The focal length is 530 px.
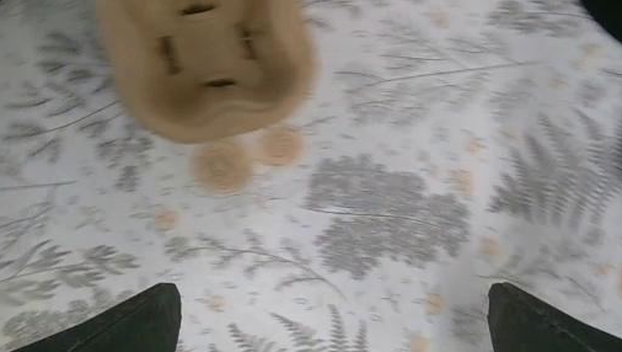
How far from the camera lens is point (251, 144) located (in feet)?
1.199

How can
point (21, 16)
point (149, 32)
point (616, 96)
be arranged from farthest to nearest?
point (616, 96) → point (21, 16) → point (149, 32)

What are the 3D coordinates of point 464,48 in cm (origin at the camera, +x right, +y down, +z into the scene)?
(11.5, -9.5, 39.7)

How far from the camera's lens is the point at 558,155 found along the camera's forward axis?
1.366ft

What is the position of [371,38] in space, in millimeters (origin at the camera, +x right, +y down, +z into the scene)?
(44, -97, 382)

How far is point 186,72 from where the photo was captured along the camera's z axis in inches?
12.76

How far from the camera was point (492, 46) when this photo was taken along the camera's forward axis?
0.402 meters

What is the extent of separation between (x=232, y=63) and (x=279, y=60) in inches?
1.45

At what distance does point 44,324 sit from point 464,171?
1.014 ft

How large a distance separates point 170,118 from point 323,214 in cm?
13.6

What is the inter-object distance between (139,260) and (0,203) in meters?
0.088

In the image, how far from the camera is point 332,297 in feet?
1.244

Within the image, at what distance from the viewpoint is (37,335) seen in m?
0.339

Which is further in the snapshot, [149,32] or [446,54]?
[446,54]

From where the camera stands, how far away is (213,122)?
0.285 meters

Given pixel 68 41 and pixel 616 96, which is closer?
pixel 68 41

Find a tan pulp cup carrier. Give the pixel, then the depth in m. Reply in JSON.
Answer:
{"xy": [203, 37], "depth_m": 0.325}

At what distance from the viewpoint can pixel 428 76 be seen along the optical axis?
39.2cm
